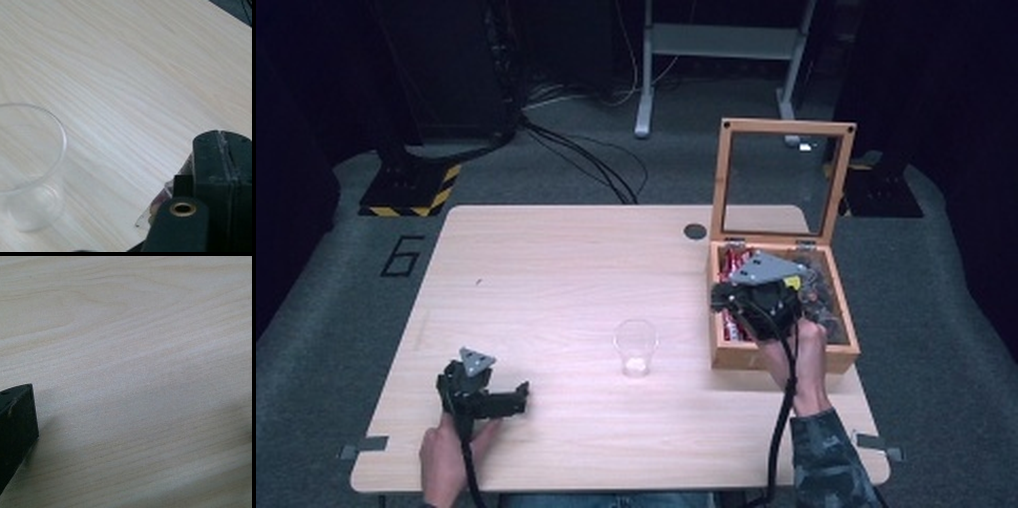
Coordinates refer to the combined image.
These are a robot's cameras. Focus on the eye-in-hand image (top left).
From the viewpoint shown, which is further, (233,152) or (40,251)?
(40,251)

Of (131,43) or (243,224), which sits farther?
(131,43)

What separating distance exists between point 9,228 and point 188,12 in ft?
1.261

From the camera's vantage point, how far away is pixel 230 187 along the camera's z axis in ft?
0.252

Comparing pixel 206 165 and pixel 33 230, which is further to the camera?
pixel 33 230

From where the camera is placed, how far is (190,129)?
356mm

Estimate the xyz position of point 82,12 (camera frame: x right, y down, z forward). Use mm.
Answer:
(-57, -155, 466)

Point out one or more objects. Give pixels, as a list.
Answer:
- clear plastic cup (6,162)

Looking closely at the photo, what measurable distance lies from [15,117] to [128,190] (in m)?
0.118

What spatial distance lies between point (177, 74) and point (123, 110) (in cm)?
9.2

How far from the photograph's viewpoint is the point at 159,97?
0.383 meters

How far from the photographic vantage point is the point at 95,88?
15.13 inches

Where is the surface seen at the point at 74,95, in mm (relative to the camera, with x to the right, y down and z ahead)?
(-54, -33, 375)

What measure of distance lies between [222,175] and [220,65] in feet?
1.220

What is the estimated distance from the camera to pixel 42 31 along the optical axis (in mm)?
435

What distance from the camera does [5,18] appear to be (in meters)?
0.444

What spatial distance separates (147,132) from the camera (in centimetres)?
35.1

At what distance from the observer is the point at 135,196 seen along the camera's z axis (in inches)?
11.98
